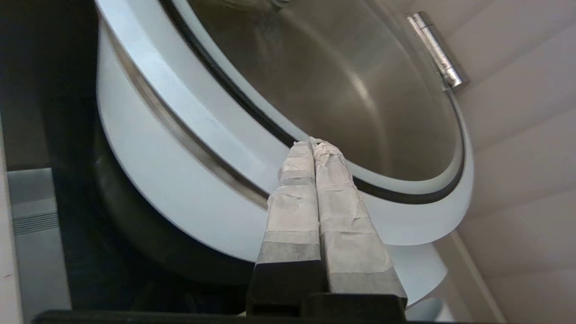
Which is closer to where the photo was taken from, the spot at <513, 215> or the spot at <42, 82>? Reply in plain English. Looking at the spot at <513, 215> and the spot at <42, 82>, the camera sits closer to the spot at <42, 82>.
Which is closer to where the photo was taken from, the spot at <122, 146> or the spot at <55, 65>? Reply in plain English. Looking at the spot at <122, 146> and the spot at <55, 65>, the camera sits closer to the spot at <122, 146>.
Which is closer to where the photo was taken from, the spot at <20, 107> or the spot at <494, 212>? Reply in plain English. Looking at the spot at <20, 107> and the spot at <494, 212>, the camera sits closer to the spot at <20, 107>.
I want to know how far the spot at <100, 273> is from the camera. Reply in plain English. The spot at <100, 273> has a depth from the camera of 7.6 in.
